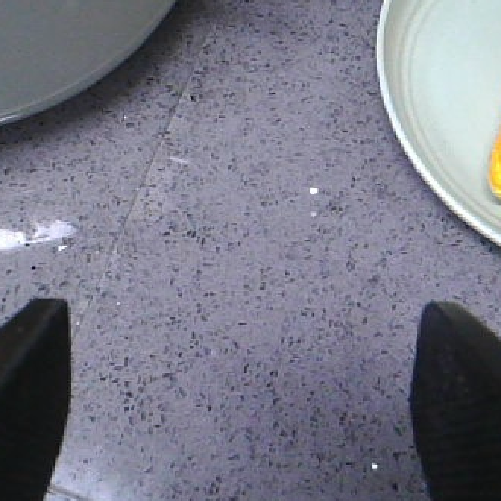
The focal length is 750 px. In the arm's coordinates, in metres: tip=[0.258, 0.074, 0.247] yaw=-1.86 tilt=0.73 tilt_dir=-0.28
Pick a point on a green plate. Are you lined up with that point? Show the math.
Green plate: pixel (430, 56)
Going straight down, the gripper lands at: (241, 416)
Offset right in the image: about 0.087 m
Offset up in the image: about 0.161 m
Image right, in the arm's axes = (cos(yaw), sin(yaw)) = (cos(-1.86), sin(-1.86)) = (-0.285, -0.958)
Image up, in the arm's axes = (-sin(yaw), cos(yaw)) = (0.958, -0.285)
Move = offset right * image right + offset up * image up = 0.087 * (-0.285, -0.958) + 0.161 * (0.958, -0.285) = (0.129, -0.129) m
Goal = tip + move = (0.258, 0.074) + (0.129, -0.129) = (0.387, -0.055) m
Distance to move = sqrt(0.129^2 + (-0.129)^2) = 0.182 m
Lined up (within 0.02 m)? 0.182 >= 0.02, so no
